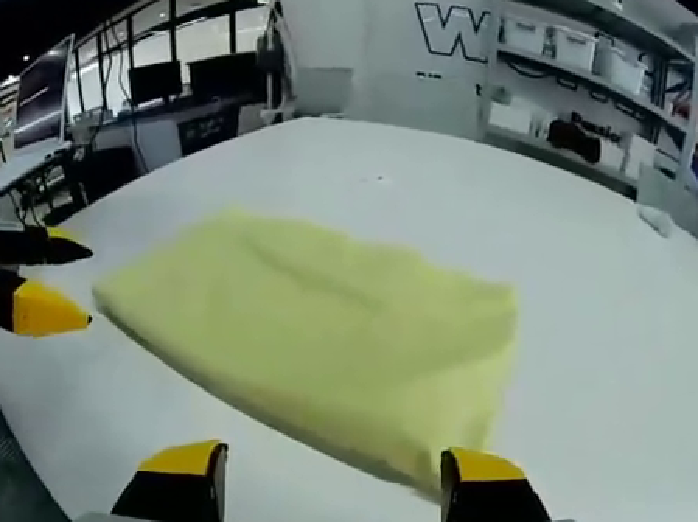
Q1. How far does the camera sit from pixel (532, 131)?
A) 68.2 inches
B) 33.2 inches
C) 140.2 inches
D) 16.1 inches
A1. A

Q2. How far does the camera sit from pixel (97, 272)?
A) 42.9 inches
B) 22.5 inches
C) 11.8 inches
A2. C

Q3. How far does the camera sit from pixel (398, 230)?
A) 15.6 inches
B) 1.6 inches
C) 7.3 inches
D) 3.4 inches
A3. A

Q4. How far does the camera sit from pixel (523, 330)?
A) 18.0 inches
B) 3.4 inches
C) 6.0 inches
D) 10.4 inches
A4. D

